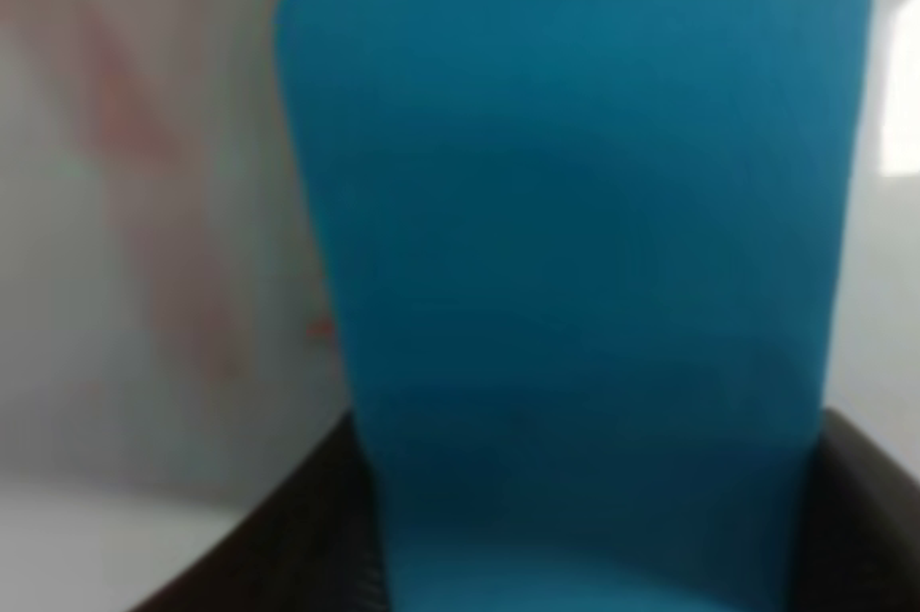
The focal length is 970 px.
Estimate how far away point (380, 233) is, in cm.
9.3
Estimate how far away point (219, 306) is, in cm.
10.7
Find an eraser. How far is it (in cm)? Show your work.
Pixel: (574, 271)
Endpoints: (324, 258), (839, 258)
Size in the image = 839 − 324 = 515 px
Real size ≈ 5.0 cm
Depth = focal length × real size ÷ size in the image = 970 × 5.0 ÷ 515 = 9.4 cm
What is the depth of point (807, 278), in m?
0.094
